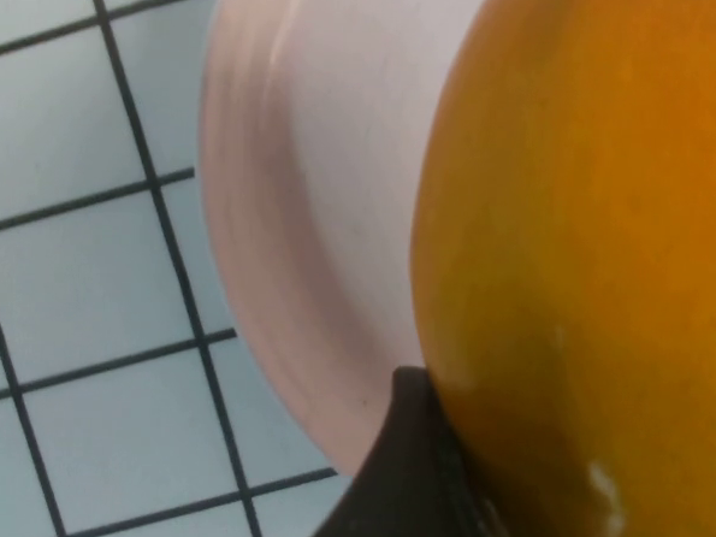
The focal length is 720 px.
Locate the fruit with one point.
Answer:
[591, 252]

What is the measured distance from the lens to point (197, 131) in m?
0.165

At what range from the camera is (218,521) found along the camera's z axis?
0.185m

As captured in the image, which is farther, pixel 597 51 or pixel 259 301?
pixel 259 301

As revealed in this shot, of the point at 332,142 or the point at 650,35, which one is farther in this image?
the point at 332,142

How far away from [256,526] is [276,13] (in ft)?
0.413

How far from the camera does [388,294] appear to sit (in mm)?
178

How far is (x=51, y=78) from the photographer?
0.182m

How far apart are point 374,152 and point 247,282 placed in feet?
0.144

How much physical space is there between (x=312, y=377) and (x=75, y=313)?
2.51 inches

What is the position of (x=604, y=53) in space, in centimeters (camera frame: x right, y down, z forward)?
(2.4, -2.1, 7.2)

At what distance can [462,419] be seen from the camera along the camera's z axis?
8.8cm

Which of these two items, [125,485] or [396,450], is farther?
[125,485]

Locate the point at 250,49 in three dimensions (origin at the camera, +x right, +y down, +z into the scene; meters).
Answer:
(-0.025, -0.051, 0.171)

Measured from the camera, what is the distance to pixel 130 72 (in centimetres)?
18.1

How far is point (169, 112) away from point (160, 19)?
0.022 metres

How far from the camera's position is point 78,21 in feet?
0.596

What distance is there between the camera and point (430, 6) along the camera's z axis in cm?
17.3
